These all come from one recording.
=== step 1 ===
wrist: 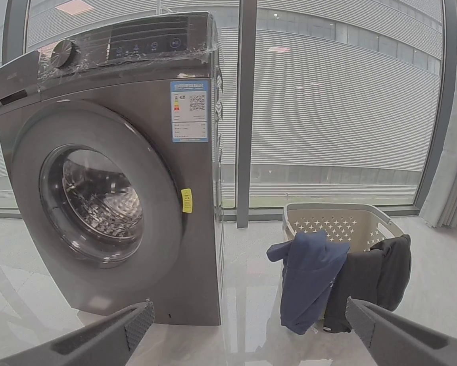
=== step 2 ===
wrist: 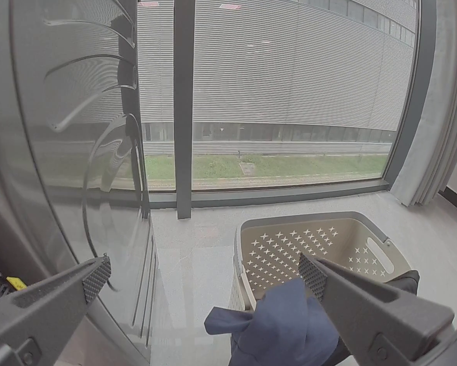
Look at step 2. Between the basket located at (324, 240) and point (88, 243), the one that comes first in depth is point (88, 243).
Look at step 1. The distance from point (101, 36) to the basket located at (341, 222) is 35.0 inches.
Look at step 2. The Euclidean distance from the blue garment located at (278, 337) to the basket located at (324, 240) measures 14.7 inches.
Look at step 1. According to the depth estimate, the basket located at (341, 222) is 28.1 inches from the camera.
